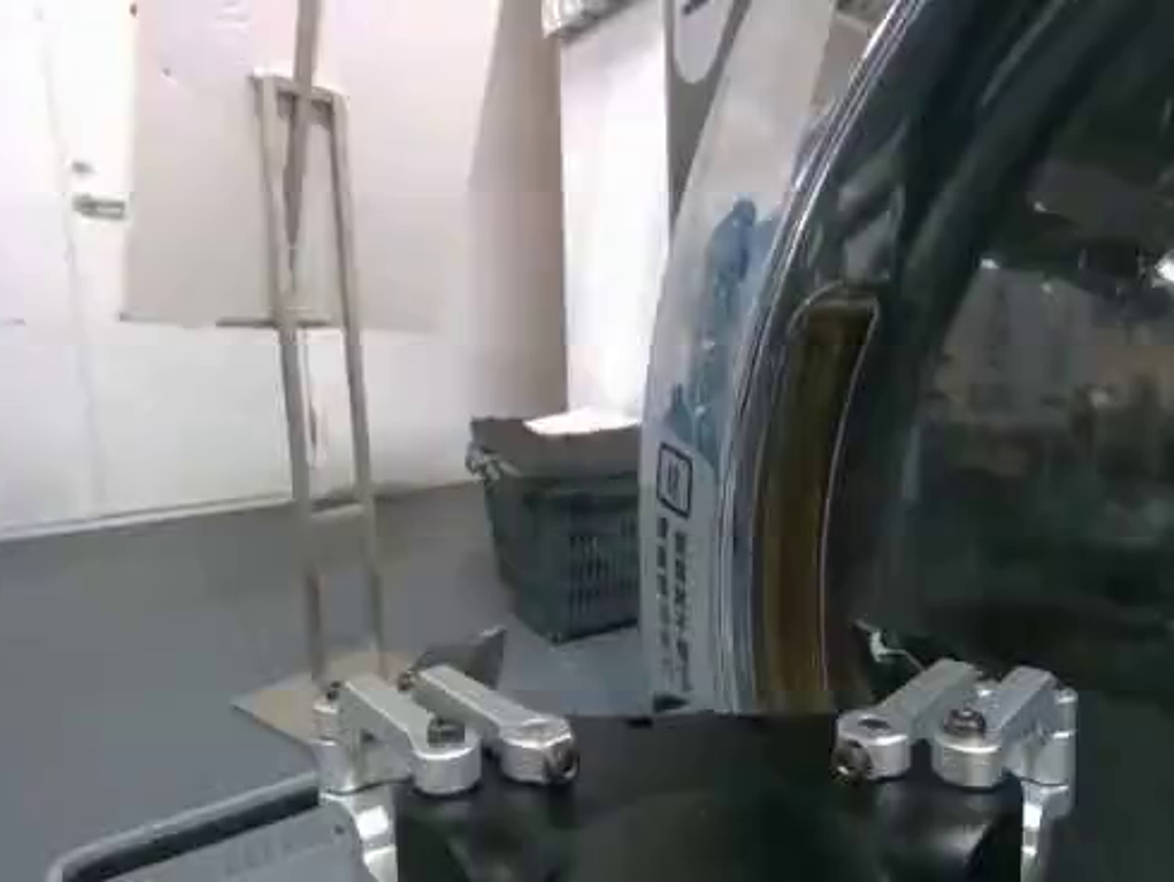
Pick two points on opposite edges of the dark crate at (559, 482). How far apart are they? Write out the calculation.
Actual size ≈ 43.2 cm
Opposite edges: (552, 438), (555, 642)
Apparent size = √((555 - 552)² + (642 - 438)²) = 204 px
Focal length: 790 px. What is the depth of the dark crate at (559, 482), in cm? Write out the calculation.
Depth = focal length × actual size / apparent size = 790 × 43.2 / 204 = 167.3 cm
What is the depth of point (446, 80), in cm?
137.7
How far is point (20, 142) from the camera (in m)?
2.37
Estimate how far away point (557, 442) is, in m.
1.64
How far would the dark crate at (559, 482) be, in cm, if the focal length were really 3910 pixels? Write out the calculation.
Depth = focal length × actual size / apparent size = 3910 × 43.2 / 204 = 828.0 cm
